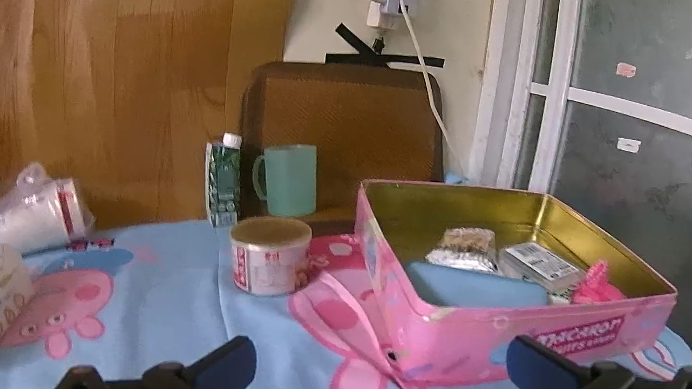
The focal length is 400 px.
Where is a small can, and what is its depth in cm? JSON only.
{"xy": [269, 264], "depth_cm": 36.1}
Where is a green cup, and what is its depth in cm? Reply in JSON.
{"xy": [291, 181], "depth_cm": 55.5}
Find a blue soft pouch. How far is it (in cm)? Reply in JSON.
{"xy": [474, 288], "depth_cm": 32.9}
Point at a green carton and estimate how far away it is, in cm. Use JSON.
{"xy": [224, 183], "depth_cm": 52.5}
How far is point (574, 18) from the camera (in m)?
0.531
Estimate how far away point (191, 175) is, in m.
0.560
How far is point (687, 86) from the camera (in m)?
0.400
